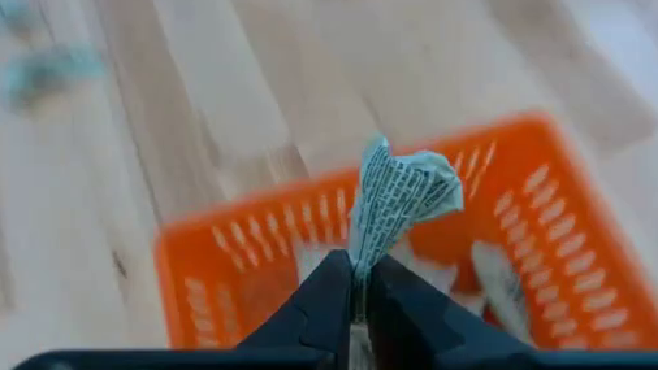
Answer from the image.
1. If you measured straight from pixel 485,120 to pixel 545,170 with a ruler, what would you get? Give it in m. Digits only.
0.070
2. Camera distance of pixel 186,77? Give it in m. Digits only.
0.243
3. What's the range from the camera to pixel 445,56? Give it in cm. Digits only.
24.1
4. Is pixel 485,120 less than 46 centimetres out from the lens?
Yep.
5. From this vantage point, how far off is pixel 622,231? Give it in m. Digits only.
0.200
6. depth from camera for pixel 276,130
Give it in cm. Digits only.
22.7
